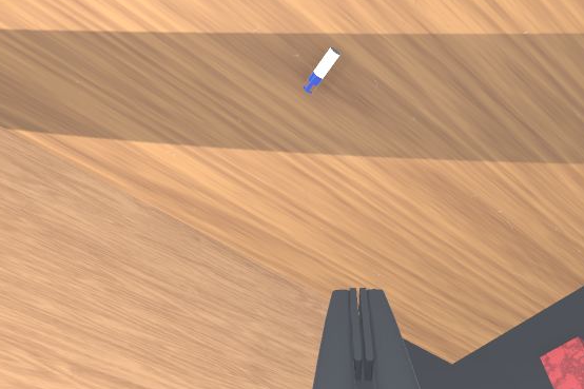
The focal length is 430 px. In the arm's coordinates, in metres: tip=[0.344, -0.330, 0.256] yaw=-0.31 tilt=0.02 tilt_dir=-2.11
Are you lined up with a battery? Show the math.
Battery: pixel (320, 70)
Spot straight below the gripper: (337, 39)
Error right in the image: about -0.016 m
Error up in the image: about -0.023 m
Image right, in the arm's axes = (cos(yaw), sin(yaw)) = (cos(-0.31), sin(-0.31)) = (0.952, -0.305)
Image up, in the arm's axes = (-sin(yaw), cos(yaw)) = (0.305, 0.952)
Move = error right * image right + error up * image up = -0.016 * (0.952, -0.305) + (-0.023) * (0.305, 0.952) = (-0.022, -0.017) m
Goal = tip + move = (0.344, -0.330) + (-0.022, -0.017) = (0.322, -0.347) m
Distance to move = sqrt((-0.022)^2 + (-0.017)^2) = 0.028 m
Lined up (within 0.02 m)? 0.028 >= 0.02, so no
